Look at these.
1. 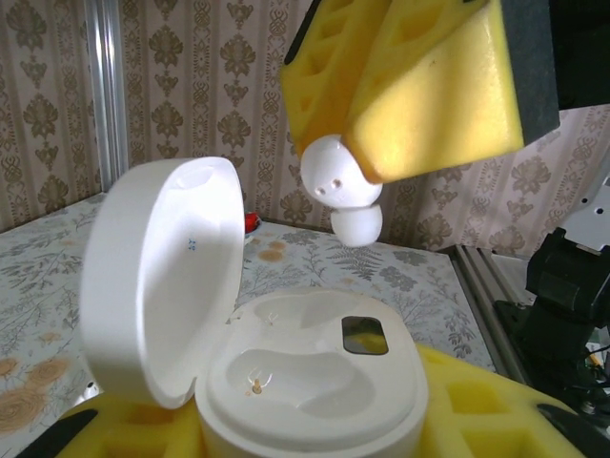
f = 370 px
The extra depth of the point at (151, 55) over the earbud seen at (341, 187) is 62.6cm.
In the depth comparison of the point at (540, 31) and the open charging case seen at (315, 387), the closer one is the open charging case seen at (315, 387).
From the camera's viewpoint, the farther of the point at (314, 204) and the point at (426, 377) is the point at (314, 204).
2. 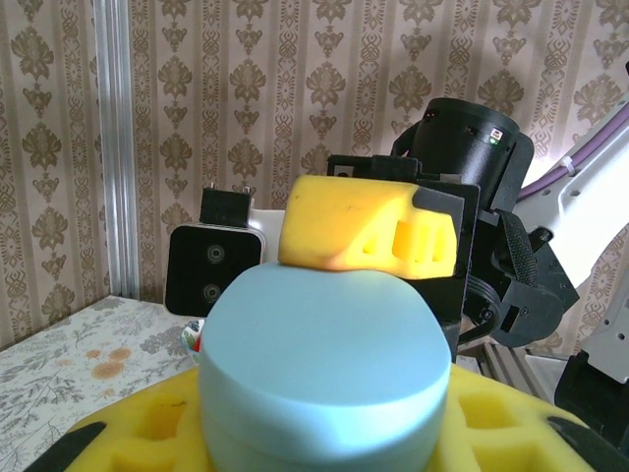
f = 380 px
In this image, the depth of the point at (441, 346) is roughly 6.3cm.
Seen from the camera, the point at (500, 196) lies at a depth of 22.9cm.
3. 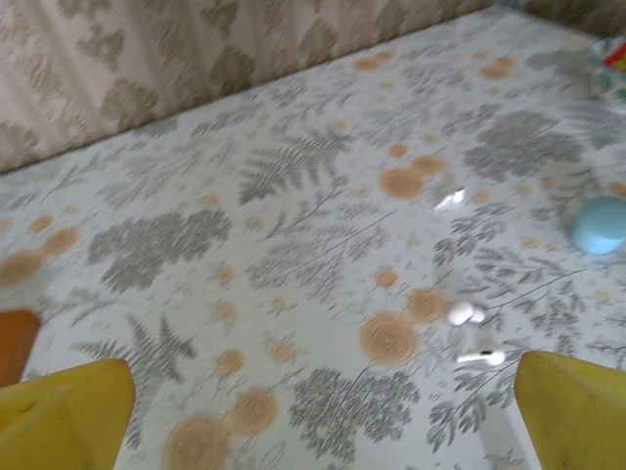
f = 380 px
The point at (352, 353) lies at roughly 27.4cm from the camera.
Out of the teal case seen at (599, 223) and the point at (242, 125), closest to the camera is the teal case seen at (599, 223).
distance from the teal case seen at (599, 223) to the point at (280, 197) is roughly 28.1cm
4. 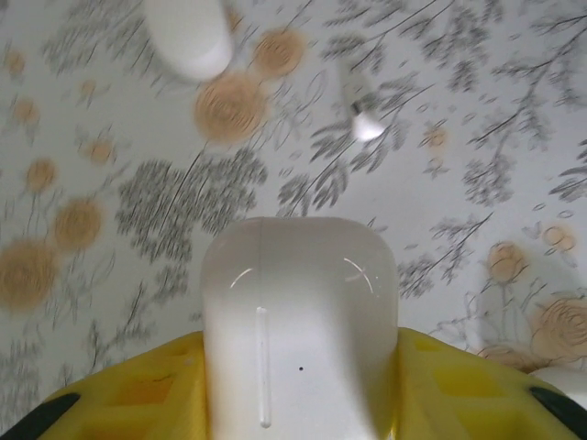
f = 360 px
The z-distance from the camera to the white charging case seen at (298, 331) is 6.9cm.
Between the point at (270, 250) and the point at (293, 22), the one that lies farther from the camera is the point at (293, 22).
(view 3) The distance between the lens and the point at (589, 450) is 7.6cm.
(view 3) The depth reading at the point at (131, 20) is 41.8cm.
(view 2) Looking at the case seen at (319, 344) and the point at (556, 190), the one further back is the point at (556, 190).
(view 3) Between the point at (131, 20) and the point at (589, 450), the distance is 51.4cm.
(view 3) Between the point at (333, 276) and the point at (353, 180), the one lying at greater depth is the point at (353, 180).
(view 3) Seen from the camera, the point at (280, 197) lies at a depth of 38.5cm.
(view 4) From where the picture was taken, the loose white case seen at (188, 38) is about 18.0cm away.
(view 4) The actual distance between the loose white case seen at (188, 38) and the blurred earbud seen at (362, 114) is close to 9.6cm.
